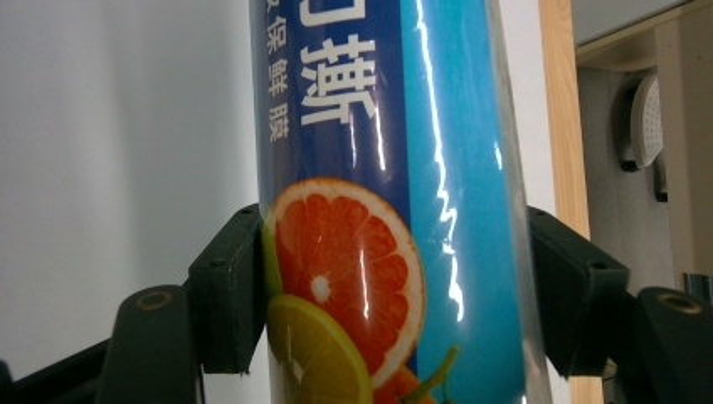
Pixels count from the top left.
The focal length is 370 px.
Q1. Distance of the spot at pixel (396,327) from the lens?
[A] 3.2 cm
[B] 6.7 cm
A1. [B]

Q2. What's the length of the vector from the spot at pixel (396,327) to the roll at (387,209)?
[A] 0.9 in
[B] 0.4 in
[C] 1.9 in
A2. [A]

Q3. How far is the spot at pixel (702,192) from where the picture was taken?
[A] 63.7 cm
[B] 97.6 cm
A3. [B]

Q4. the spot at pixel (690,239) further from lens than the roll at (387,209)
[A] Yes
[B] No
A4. [A]

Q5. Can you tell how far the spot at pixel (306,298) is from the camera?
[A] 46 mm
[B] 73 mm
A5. [B]

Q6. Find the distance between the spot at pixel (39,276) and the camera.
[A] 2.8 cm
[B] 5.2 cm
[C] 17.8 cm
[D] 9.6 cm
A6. [C]

